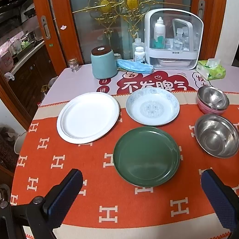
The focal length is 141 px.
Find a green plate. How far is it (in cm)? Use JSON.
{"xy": [146, 156], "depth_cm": 37.9}
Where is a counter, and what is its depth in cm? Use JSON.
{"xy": [141, 231], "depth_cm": 26.7}
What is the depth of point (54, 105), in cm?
51.8
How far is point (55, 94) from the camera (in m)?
0.562
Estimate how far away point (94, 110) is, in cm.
48.7
